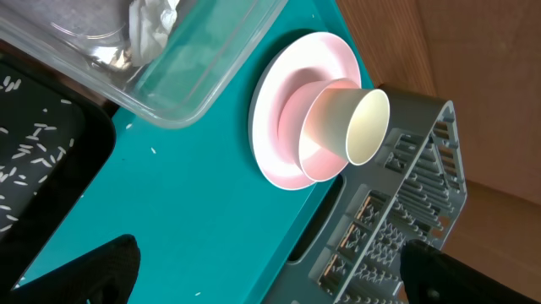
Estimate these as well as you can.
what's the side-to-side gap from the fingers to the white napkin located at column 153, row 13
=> Left: 7.1 centimeters.
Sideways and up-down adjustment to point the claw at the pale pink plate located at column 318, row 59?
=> Right: 5.3 centimeters / up: 3.0 centimeters.
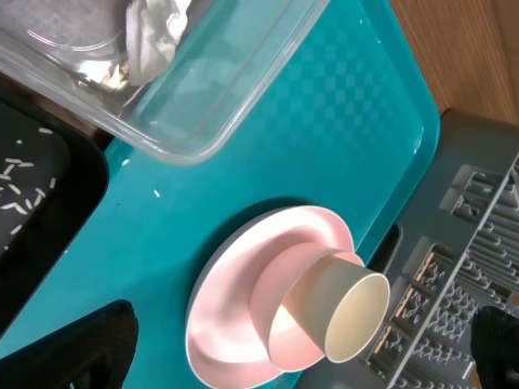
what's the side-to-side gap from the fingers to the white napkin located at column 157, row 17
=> Left: 7.0 centimeters.
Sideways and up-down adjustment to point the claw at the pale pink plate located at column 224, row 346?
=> Left: 7.3 centimeters / down: 19.1 centimeters.
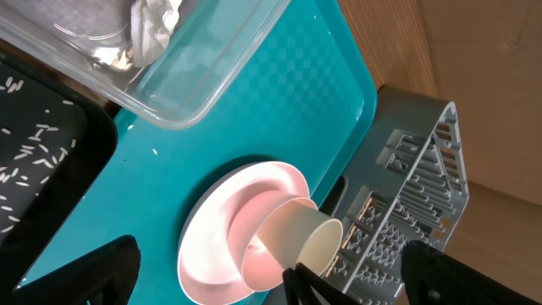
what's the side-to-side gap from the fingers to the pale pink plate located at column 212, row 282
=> Left: 7.0 centimeters.
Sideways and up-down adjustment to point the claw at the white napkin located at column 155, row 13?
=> Left: 7.0 centimeters / up: 7.5 centimeters.
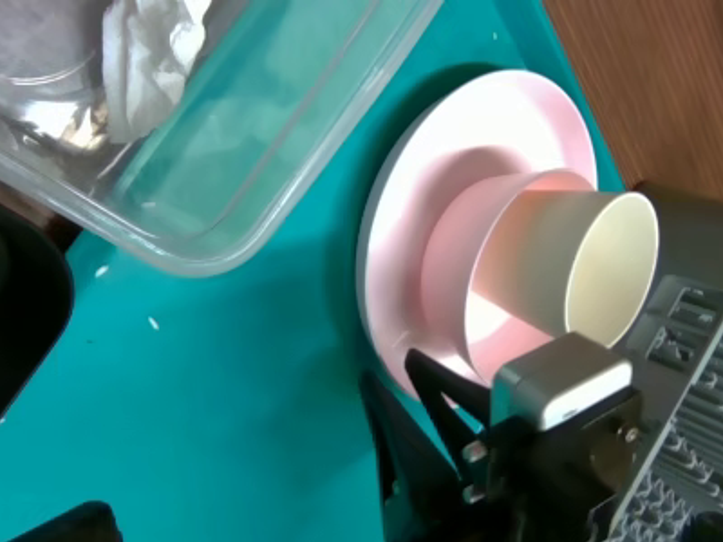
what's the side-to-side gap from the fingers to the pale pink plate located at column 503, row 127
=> Right: 5.3 centimeters.
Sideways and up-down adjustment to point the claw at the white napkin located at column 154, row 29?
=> Left: 7.0 centimeters / up: 7.5 centimeters.
